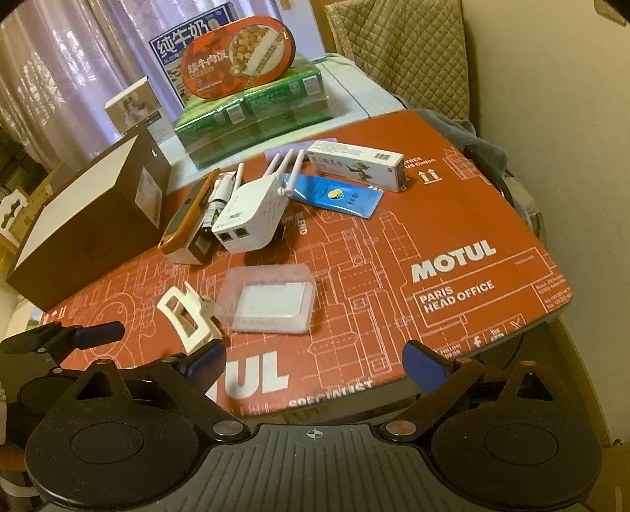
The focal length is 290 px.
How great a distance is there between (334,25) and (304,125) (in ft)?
1.44

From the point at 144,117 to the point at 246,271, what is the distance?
0.61m

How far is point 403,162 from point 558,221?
0.73 meters

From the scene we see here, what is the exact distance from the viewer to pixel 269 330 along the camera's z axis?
10.22 inches

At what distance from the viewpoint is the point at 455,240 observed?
264 mm

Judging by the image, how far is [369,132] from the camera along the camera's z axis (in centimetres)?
41.8

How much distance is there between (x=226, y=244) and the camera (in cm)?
29.2

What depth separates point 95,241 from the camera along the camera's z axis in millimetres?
361

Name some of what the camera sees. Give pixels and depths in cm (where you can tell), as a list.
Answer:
- large brown box (91, 221): 33.4 cm
- orange utility knife (185, 213): 32.1 cm
- white hair clip (189, 319): 27.9 cm
- clear plastic box (268, 299)
- blue sachet (339, 195): 33.6 cm
- medicine box (358, 166): 32.6 cm

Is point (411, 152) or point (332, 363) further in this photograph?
point (411, 152)

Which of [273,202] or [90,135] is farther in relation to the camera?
[90,135]

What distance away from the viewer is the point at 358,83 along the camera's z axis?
54.9 cm

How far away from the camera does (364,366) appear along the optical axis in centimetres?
22.3

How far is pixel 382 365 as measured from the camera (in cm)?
21.9

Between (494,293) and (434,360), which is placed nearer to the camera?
(434,360)

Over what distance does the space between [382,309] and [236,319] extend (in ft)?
0.44

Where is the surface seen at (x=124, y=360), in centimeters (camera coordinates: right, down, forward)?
(-22.7, 10.5, 28.9)

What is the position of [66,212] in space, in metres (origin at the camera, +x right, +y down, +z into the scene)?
(-0.502, -0.120, 0.432)
